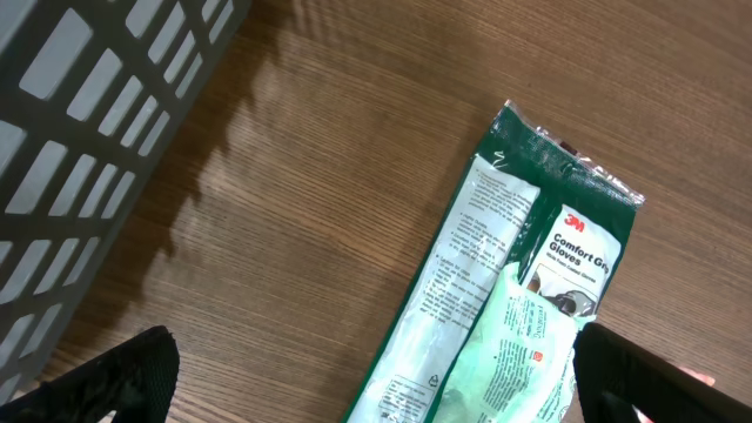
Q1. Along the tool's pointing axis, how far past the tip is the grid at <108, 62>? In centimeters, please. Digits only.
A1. 7.4

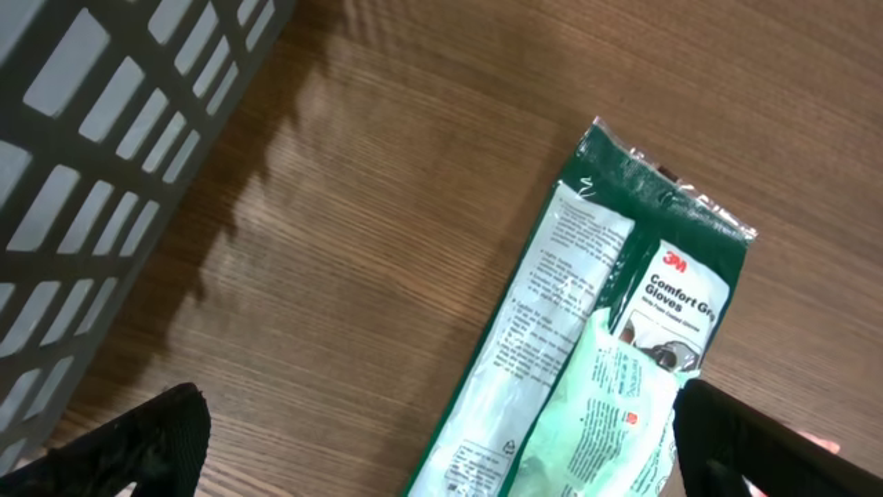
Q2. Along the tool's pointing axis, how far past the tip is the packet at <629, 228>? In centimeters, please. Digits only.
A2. 17.9

